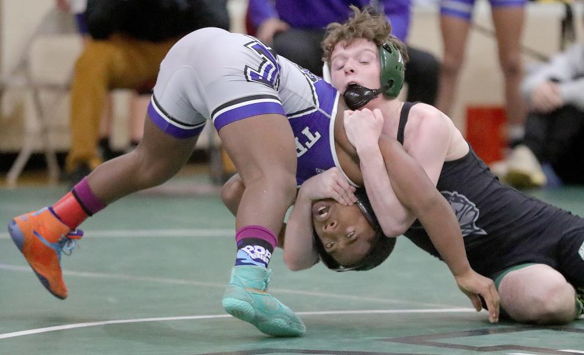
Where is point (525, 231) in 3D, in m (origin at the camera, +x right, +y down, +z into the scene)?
(0.70, 0.16, 6.12)

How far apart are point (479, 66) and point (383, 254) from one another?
13304mm

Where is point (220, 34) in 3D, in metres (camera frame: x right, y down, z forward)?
(-0.20, -0.40, 5.75)

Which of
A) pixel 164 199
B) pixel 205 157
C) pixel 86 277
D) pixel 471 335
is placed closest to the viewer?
pixel 471 335

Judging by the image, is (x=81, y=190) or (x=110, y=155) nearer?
(x=81, y=190)

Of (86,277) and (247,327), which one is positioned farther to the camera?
(86,277)

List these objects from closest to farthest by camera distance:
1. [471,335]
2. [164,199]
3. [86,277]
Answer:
[471,335]
[86,277]
[164,199]

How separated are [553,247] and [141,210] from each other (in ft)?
18.7

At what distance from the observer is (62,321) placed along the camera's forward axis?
572 cm

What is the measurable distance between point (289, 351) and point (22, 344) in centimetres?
69

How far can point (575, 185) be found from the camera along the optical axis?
1505cm

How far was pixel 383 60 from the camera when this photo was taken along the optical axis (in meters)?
5.91

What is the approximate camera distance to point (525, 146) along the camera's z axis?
14.3 m

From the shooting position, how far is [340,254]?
18.8 ft

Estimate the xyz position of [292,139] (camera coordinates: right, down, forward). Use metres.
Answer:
(0.00, -0.10, 5.37)

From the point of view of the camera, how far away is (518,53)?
13.8 m

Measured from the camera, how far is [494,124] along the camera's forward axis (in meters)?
17.7

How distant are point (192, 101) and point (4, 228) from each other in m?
4.26

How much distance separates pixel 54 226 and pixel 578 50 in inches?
342

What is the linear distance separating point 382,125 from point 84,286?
1.65 meters

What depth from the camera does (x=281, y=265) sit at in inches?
312

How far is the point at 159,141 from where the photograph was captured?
6055 mm

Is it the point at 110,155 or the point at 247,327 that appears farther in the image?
the point at 110,155
